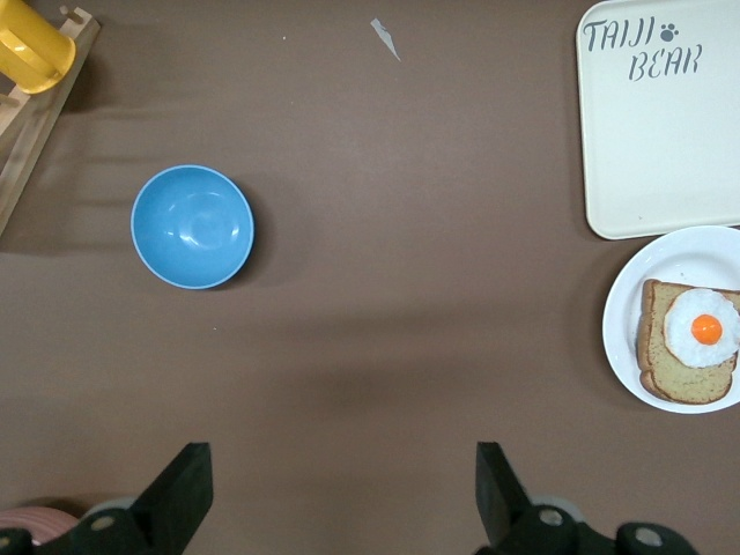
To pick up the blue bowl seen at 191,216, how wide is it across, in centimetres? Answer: Looks like 13.2 centimetres.
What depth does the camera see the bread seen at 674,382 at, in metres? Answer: It's 0.514 metres away.
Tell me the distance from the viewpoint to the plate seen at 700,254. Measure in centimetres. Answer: The camera is 51.4 centimetres from the plate seen at 700,254.
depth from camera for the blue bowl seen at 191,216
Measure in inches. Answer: I'd estimate 20.5 inches.
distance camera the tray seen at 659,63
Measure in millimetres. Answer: The tray seen at 659,63 sits about 503 millimetres away.
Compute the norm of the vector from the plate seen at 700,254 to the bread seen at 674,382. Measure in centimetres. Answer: Best guess: 15.0 centimetres.
